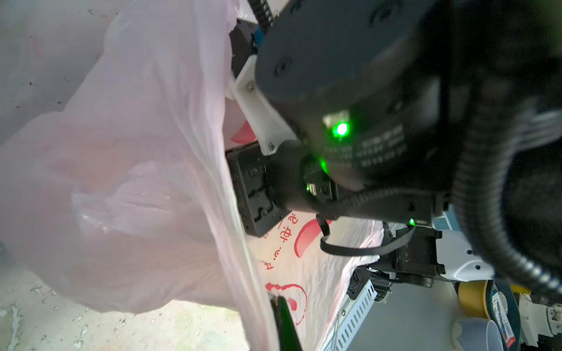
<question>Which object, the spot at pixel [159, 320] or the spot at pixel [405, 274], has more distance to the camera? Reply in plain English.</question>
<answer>The more distant is the spot at pixel [405, 274].</answer>
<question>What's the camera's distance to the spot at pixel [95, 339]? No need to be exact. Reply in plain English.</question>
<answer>20 centimeters from the camera.</answer>
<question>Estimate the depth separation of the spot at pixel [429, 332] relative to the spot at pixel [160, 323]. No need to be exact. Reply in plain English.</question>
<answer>The spot at pixel [429, 332] sits 28 centimeters further back.</answer>
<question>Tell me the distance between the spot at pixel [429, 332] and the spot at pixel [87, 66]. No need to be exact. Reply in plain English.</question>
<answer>About 83 centimeters apart.</answer>
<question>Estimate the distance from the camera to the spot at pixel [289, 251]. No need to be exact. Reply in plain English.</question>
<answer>Its depth is about 21 centimeters.</answer>
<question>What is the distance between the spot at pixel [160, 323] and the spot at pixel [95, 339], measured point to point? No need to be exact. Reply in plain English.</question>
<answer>My estimate is 6 centimeters.</answer>
